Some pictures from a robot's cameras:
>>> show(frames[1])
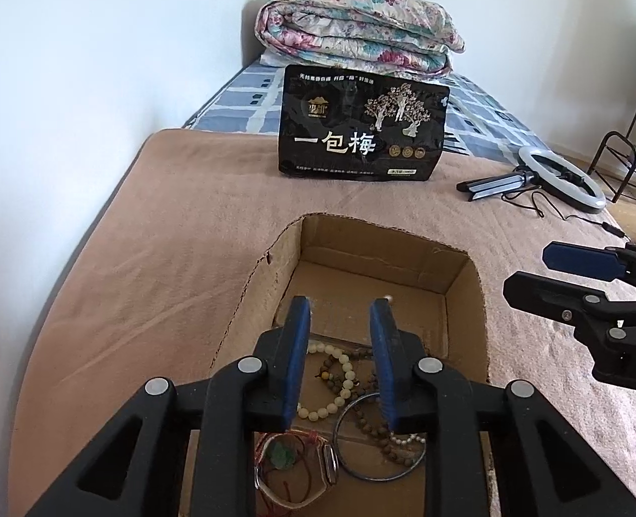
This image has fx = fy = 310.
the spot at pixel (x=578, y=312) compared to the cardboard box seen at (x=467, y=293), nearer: the spot at pixel (x=578, y=312)
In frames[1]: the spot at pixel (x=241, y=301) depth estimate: 20.3 cm
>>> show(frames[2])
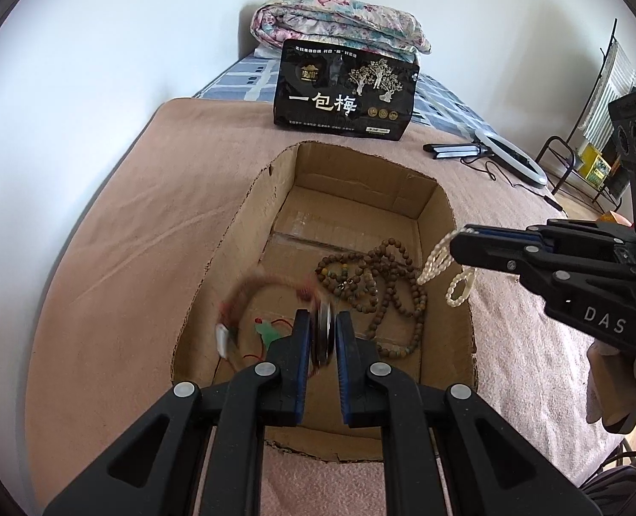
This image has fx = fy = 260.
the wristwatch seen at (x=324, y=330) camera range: 10.8 cm
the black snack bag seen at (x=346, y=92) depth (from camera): 35.3 cm
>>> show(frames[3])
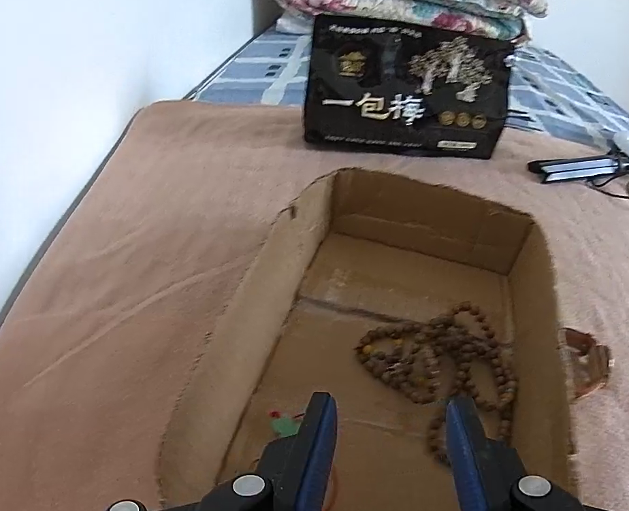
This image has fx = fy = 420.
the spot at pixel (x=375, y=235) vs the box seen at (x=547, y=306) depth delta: 11.2 cm
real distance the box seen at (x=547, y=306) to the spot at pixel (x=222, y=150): 37.3 cm
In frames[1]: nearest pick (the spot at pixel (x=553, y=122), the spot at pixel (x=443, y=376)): the spot at pixel (x=443, y=376)
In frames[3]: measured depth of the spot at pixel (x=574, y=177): 44.8 cm
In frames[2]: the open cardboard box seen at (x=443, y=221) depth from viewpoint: 22.9 cm
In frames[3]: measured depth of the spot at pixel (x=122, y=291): 29.5 cm
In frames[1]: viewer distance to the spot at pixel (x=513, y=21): 98.7 cm
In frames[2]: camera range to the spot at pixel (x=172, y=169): 29.0 cm
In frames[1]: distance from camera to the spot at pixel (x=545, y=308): 10.8 cm
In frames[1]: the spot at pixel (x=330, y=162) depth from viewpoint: 40.0 cm
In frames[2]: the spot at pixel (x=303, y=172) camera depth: 28.4 cm
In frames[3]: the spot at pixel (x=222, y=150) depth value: 46.1 cm
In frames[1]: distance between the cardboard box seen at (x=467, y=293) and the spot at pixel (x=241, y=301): 18.4 cm
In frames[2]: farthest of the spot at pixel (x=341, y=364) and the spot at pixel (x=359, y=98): the spot at pixel (x=359, y=98)
